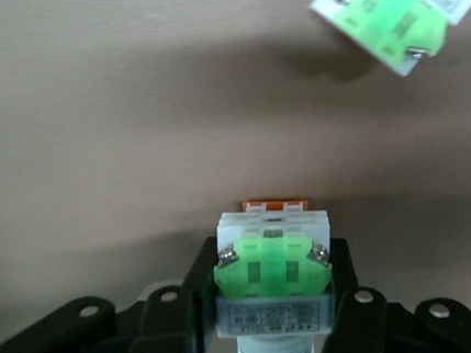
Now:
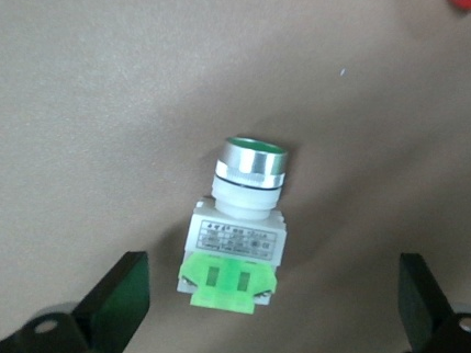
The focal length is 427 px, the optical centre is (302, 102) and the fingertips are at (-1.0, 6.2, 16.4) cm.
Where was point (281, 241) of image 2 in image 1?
out of view
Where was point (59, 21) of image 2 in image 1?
out of view
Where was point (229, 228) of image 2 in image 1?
out of view
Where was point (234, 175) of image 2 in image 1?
out of view
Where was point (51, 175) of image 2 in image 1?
out of view
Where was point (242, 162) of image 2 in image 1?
out of view
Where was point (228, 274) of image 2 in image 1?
[392, 6]
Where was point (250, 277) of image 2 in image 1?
[415, 23]
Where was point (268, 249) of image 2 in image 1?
out of view
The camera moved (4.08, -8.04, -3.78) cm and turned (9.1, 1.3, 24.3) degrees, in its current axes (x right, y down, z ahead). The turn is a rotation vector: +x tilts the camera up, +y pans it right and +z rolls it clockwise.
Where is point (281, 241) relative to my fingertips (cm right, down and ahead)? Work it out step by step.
In image 1: out of view, so can't triangulate
Depth ~ 16.2 cm
Right of the camera = (x - centre x) * depth / focal length = (281 - 302) * 16.2 / 427 = -0.8 cm
Down from the camera = (y - centre y) * depth / focal length = (241 - 102) * 16.2 / 427 = 5.3 cm
From the fingertips = (right, down, depth) - fingertips = (-0.8, 5.3, 16.2) - (-1.0, 6.2, 16.4) = (0.2, -0.9, -0.2) cm
Between the fingers? yes
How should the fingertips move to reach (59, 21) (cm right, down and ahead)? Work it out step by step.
In image 1: out of view, so can't triangulate
Depth ~ 17.4 cm
Right of the camera = (x - centre x) * depth / focal length = (59 - 302) * 17.4 / 427 = -9.9 cm
Down from the camera = (y - centre y) * depth / focal length = (21 - 102) * 17.4 / 427 = -3.3 cm
From the fingertips = (right, down, depth) - fingertips = (-9.9, -3.3, 17.4) - (-1.0, 6.2, 16.4) = (-8.9, -9.5, 1.0) cm
Between the fingers? no
